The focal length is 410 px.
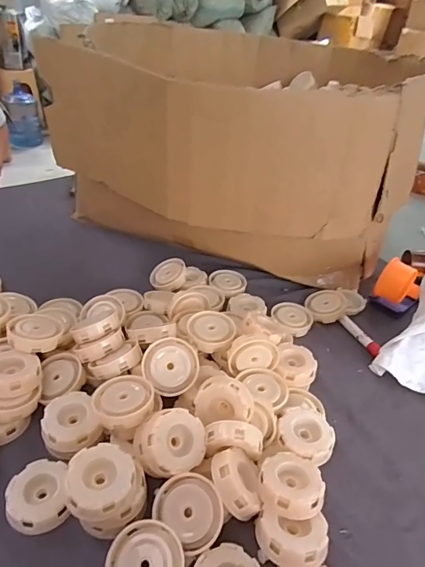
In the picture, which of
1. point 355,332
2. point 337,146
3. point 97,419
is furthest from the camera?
point 355,332

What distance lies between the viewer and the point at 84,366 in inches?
20.57

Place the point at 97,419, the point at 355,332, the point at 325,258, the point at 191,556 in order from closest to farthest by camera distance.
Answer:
the point at 191,556
the point at 97,419
the point at 355,332
the point at 325,258

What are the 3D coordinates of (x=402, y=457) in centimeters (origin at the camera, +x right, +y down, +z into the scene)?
(22.9, 20.9, 49.2)

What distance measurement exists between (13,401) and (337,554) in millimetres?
379

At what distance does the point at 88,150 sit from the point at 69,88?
10.3 cm

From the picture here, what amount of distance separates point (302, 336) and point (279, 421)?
203mm

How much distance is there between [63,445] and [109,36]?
89.6 centimetres

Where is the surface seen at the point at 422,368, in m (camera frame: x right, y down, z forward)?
(0.299, 0.120, 0.581)

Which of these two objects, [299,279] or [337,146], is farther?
[299,279]

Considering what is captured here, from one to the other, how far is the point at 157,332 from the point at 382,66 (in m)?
0.769

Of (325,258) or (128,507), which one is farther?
(325,258)

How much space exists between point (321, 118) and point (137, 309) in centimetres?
39.0

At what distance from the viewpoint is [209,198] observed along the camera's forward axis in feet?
2.101

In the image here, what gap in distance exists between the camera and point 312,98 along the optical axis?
55.9 cm

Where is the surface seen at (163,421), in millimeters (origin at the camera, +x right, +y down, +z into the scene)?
(-51, 142, 422)

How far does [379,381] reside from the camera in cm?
58.3

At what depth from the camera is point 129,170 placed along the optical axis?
0.687m

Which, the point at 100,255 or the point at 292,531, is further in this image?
the point at 100,255

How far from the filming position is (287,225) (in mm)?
659

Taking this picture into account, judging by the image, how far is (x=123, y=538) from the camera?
375mm

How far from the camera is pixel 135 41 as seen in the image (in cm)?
98.2

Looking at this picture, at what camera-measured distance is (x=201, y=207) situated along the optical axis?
2.135ft
